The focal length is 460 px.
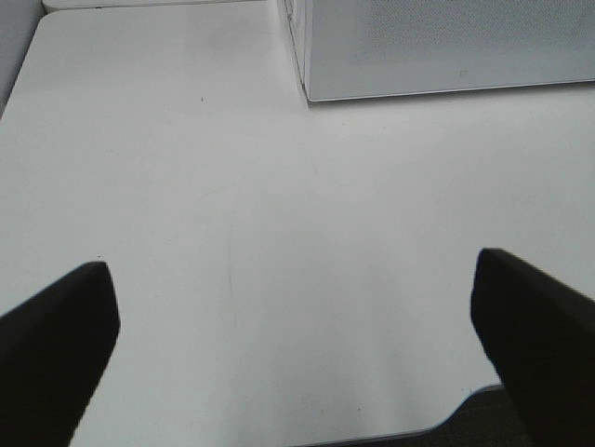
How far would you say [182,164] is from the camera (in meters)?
0.49

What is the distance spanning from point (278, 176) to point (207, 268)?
0.414ft

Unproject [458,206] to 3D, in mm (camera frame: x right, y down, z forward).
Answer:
(160, 3, 451)

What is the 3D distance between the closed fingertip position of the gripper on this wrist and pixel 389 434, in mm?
247

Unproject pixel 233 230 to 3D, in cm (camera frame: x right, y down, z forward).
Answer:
(-5.9, 2.6, 43.2)

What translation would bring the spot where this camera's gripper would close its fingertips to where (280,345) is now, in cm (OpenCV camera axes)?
(-1.2, 8.0, 24.0)

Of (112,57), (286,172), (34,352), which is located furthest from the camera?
(112,57)

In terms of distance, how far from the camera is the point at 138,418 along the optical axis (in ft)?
1.07

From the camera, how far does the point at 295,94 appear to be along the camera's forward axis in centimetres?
56.3

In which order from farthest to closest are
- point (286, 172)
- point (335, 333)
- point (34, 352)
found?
1. point (286, 172)
2. point (335, 333)
3. point (34, 352)

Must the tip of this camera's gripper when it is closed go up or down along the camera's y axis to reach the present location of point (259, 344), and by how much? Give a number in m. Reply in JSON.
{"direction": "down", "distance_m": 0.079}

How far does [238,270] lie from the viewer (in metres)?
0.41

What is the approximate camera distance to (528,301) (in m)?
0.10

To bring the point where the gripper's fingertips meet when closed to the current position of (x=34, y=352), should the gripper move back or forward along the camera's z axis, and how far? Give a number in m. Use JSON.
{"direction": "back", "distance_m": 0.034}

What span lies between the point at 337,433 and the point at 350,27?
36.6 centimetres

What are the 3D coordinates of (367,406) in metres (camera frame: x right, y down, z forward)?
(0.052, 0.146, 0.333)

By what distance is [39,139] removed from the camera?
51.1 centimetres

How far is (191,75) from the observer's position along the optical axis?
0.59 metres

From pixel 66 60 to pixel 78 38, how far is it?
53mm

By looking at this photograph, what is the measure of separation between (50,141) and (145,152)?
109 mm

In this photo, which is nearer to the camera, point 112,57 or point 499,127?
point 499,127

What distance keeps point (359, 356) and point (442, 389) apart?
6.4 centimetres

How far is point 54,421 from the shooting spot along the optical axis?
0.09 m

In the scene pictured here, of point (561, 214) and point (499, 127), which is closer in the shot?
point (561, 214)

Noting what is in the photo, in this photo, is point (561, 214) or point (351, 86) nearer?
point (561, 214)

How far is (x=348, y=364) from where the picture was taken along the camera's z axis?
351 millimetres

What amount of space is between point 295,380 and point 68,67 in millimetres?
494
